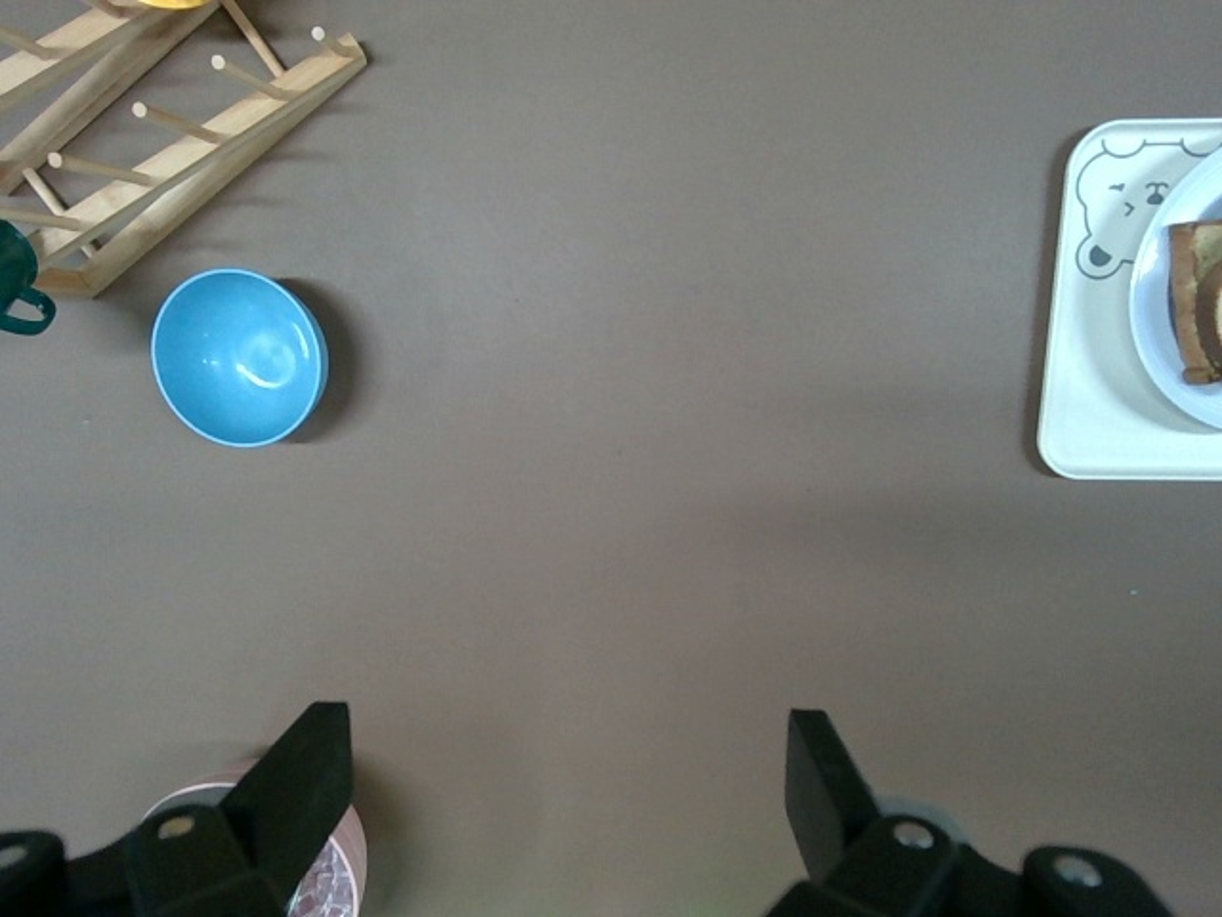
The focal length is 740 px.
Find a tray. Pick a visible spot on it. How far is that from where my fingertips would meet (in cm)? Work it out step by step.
Where the fingertips would meet: pixel (570, 747), depth ≈ 16.4 cm
Tray: pixel (1098, 409), depth ≈ 57.8 cm
Ahead = object depth - fingertip depth = 57.8 - 16.4 = 41.4 cm
Right of the fingertips ≈ 39.0 cm
Down from the fingertips ≈ -10.7 cm
Total distance = sqrt(ahead^2 + right^2 + down^2) = sqrt(41.4^2 + 39.0^2 + (-10.7)^2) = 57.9 cm
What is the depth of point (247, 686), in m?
0.657
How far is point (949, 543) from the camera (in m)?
0.602
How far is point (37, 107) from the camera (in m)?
0.583
